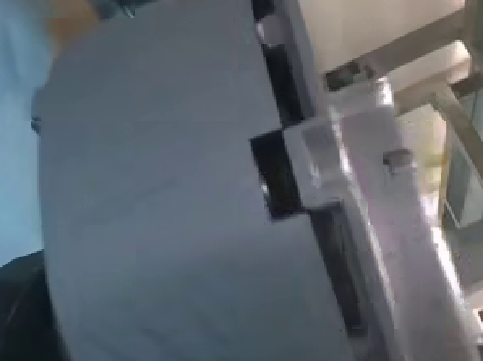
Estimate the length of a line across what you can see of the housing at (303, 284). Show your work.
True size ≈ 4.2 cm
Endpoints: (63, 338), (447, 252)
Apparent size = sqrt((447 - 63)^2 + (338 - 252)^2) = 394 px
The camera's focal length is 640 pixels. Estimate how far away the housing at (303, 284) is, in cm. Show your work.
Depth = focal length * true size / apparent size = 640 * 4.2 / 394 = 6.8 cm
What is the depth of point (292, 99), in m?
0.071
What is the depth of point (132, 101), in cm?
7.2
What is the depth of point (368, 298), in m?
0.065
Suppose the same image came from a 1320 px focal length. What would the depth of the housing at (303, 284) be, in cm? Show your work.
Depth = focal length * true size / apparent size = 1320 * 4.2 / 394 = 14.1 cm
